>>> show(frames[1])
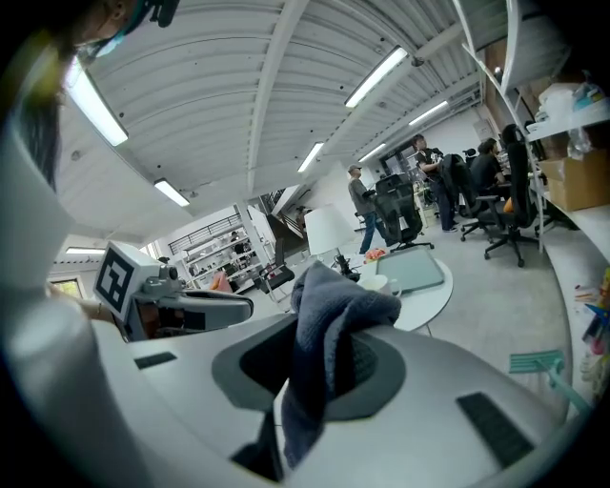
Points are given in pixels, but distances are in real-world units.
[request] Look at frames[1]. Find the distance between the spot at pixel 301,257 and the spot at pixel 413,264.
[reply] 432 cm.
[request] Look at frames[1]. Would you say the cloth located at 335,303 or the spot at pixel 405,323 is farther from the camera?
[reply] The spot at pixel 405,323.
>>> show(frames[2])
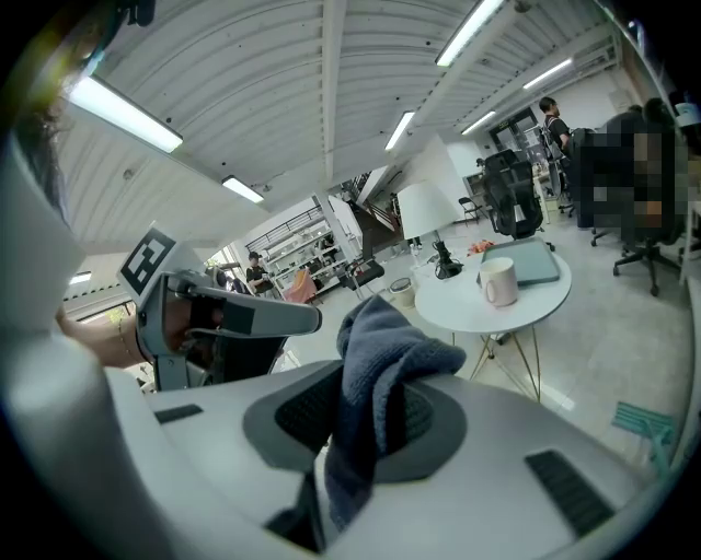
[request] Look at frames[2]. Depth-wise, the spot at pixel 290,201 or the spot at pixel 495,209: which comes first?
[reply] The spot at pixel 495,209.
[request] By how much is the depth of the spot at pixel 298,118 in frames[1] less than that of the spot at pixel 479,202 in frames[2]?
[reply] 131 cm.
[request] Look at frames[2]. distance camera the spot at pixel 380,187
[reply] 489 cm.
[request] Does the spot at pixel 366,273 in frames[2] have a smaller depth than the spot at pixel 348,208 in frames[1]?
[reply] Yes.
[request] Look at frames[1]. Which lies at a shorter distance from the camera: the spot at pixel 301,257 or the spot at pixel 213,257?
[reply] The spot at pixel 213,257.
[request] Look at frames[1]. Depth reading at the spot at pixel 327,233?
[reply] 53 cm.
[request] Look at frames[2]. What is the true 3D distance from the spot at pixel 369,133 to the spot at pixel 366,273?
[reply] 292 cm.
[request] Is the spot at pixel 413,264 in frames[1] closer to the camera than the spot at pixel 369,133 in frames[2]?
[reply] Yes.
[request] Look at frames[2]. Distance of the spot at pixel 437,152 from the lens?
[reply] 360 cm.
